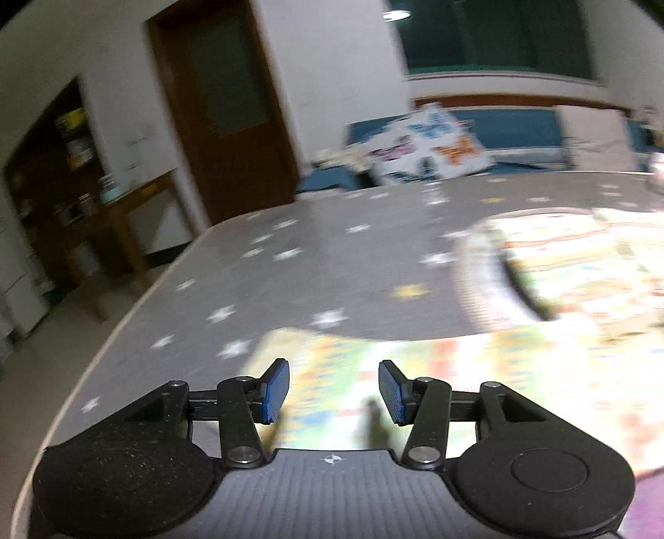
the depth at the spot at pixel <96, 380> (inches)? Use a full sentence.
The camera is separated from the spot at pixel <96, 380> by 10.6 in.
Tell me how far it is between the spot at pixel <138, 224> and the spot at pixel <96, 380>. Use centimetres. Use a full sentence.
The actual distance between the spot at pixel <138, 224> and the spot at pixel <96, 380> is close to 254.1 cm.
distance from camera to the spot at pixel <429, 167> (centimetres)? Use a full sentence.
The spot at pixel <429, 167> has a depth from the camera of 131.8 cm.
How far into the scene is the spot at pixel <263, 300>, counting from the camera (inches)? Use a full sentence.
Along the camera's viewing axis, the spot at pixel <263, 300> is 12.6 in out.
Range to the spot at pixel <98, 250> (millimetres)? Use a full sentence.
The spot at pixel <98, 250> is at a depth of 2848 mm.
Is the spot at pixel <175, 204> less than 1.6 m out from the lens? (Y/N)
N
